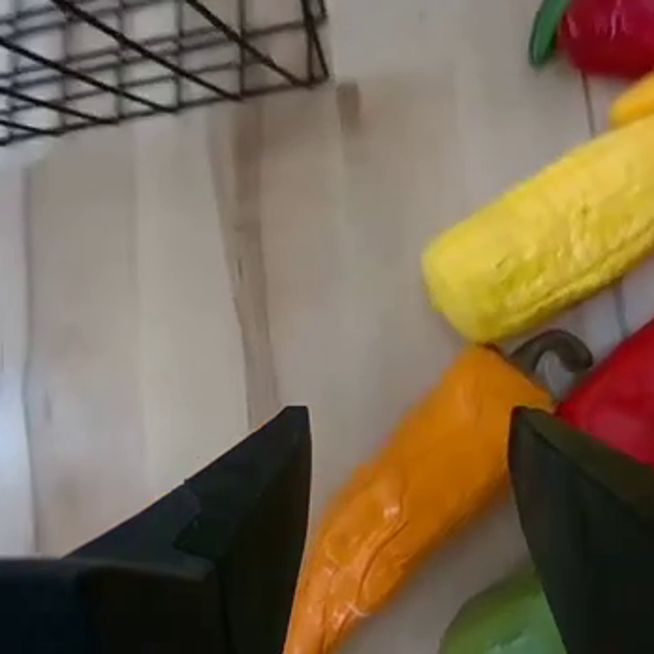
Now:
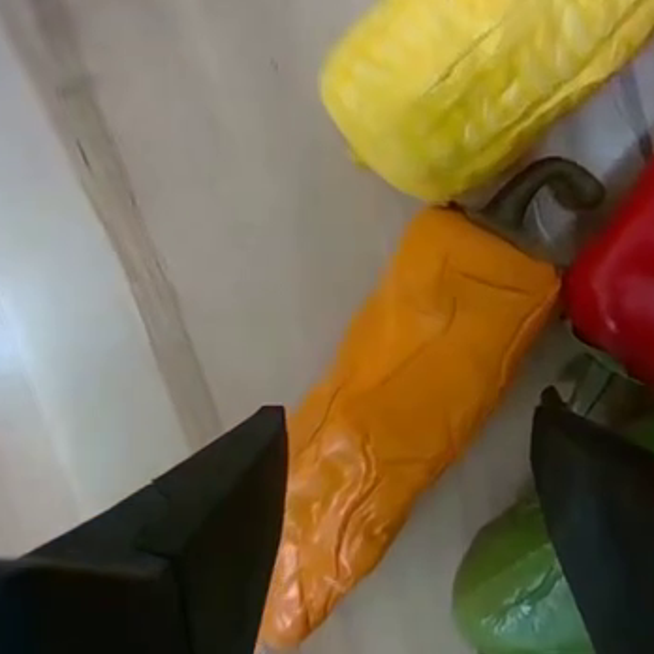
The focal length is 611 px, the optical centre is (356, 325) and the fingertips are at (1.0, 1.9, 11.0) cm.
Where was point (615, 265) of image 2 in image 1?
[591, 403]
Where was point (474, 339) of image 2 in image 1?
[491, 436]
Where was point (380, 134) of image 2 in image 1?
[454, 290]
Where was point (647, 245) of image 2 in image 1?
[613, 392]
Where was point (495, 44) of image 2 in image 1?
[532, 252]
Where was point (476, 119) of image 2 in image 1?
[515, 292]
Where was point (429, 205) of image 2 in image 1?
[475, 342]
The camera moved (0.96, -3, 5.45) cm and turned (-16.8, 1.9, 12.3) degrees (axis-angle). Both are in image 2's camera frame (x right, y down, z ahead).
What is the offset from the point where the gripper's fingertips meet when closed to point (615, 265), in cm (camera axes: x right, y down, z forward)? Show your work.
In image 1: (591, 403)
Lens distortion: small
Corrected for the turn = (591, 403) rotated by (16.8, -1.9, -12.3) degrees = (564, 174)
Parallax in y = 174 − 265 = -91 px
Pixels from centre = 174 − 325 = -151 px
Depth = (focal length × move down − pixels from centre × move ahead) ÷ parallax = (611 × (-3) − (-151) × 5.45) ÷ (-91) = (-1833 − (-822.95)) ÷ (-91) = -1010.05 ÷ (-91) = 11.1 cm
Right of the camera = (x − centre x) × depth ÷ focal length = (615 − 356) × 11.1 ÷ 611 = 4.7 cm
Down from the camera = (y − centre y) × depth ÷ focal length = (265 − 325) × 11.1 ÷ 611 = -1.1 cm
From the fingertips = (right, down, depth) − fingertips = (4.7, -1.1, 11.1) − (1.0, 1.9, 11.0) = (3.7, -3.0, 0.1) cm
Between the fingers? no
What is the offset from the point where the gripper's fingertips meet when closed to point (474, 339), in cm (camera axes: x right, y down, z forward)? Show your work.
In image 1: (491, 436)
Lens distortion: small
Corrected for the turn = (491, 436) rotated by (16.8, -1.9, -12.3) degrees = (471, 228)
Parallax in y = 228 − 339 = -111 px
Pixels from centre = 228 − 325 = -97 px
Depth = (focal length × move down − pixels from centre × move ahead) ÷ parallax = (611 × (-3) − (-97) × 5.45) ÷ (-111) = (-1833 − (-528.65)) ÷ (-111) = -1304.35 ÷ (-111) = 11.8 cm
Right of the camera = (x − centre x) × depth ÷ focal length = (474 − 356) × 11.8 ÷ 611 = 2.3 cm
Down from the camera = (y − centre y) × depth ÷ focal length = (339 − 325) × 11.8 ÷ 611 = 0.3 cm
From the fingertips = (right, down, depth) − fingertips = (2.3, 0.3, 11.8) − (1.0, 1.9, 11.0) = (1.3, -1.6, 0.8) cm
Between the fingers? maybe
